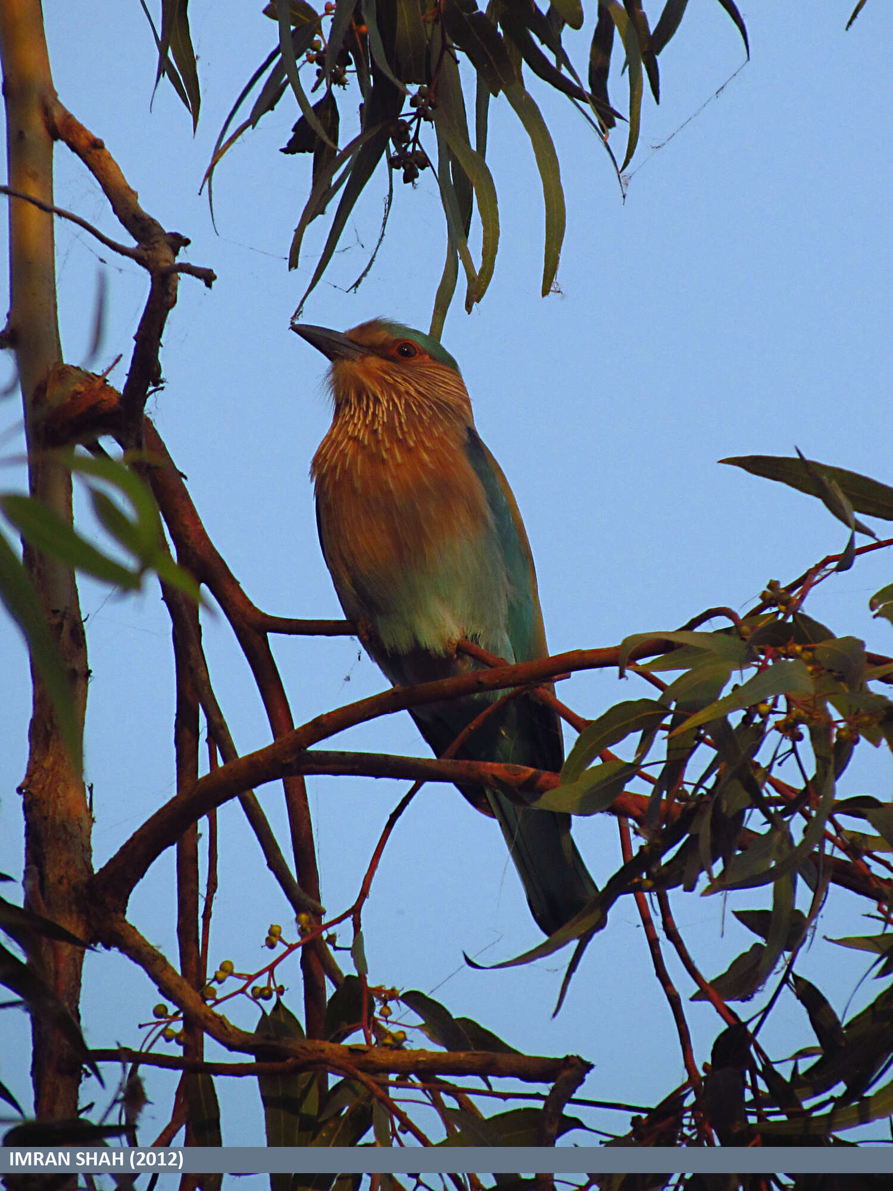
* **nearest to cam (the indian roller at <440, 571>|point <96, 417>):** point <96, 417>
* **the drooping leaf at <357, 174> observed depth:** 73.1 centimeters
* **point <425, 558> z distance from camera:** 79.4 centimeters
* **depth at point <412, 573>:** 79.2 centimeters
